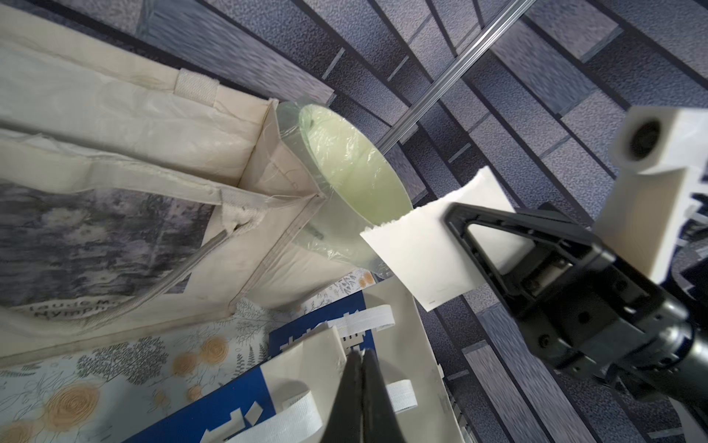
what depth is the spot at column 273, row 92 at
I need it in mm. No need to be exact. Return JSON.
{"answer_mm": 518}
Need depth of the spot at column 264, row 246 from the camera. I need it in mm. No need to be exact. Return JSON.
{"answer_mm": 329}
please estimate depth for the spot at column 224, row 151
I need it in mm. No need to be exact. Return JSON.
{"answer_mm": 321}
